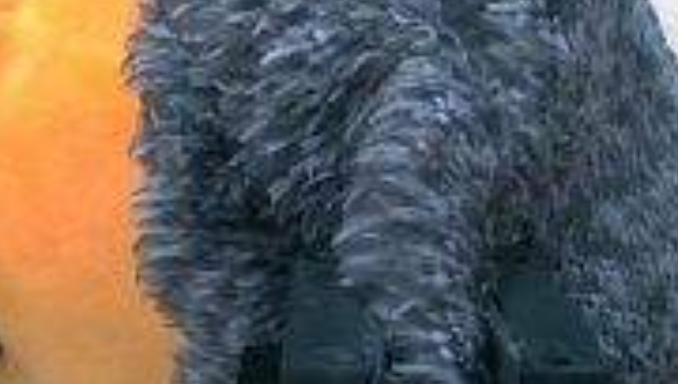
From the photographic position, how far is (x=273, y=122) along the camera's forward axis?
0.09 m

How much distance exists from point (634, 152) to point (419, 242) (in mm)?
46

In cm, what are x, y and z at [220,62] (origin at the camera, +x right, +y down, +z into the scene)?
(-1.2, -1.3, 8.6)

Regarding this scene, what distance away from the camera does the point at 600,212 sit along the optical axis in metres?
0.10

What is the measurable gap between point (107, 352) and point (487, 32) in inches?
3.28

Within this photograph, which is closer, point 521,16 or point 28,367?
point 521,16

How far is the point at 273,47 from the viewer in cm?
8.6

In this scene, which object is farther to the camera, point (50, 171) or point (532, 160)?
point (50, 171)

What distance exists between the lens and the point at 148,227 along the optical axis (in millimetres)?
89

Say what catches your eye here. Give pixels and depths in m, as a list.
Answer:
- orange plush (9, 137): 0.136 m

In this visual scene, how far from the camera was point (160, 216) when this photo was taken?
89mm

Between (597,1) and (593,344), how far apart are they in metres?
0.04

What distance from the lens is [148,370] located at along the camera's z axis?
13.5 centimetres

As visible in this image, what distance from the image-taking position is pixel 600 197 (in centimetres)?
10.5

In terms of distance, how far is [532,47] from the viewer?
0.09m

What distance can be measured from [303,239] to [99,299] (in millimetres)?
57

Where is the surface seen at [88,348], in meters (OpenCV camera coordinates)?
(-0.042, 0.026, 0.136)

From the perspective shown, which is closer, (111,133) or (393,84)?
(393,84)
